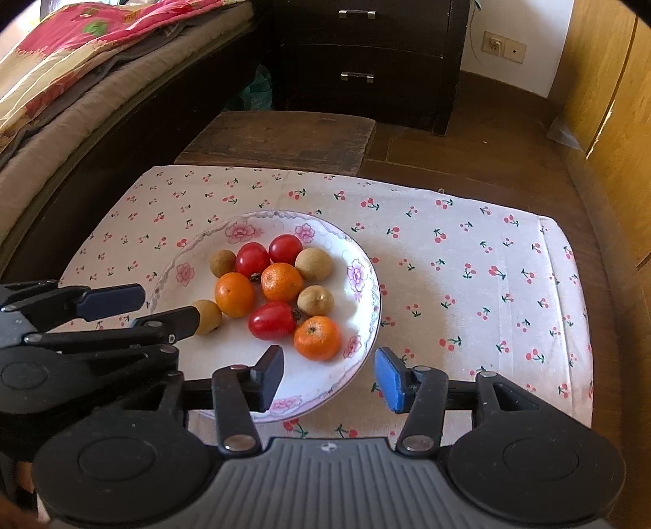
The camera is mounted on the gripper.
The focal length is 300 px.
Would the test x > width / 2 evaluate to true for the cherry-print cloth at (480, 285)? yes
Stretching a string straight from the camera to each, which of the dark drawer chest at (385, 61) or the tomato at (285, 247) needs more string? the dark drawer chest
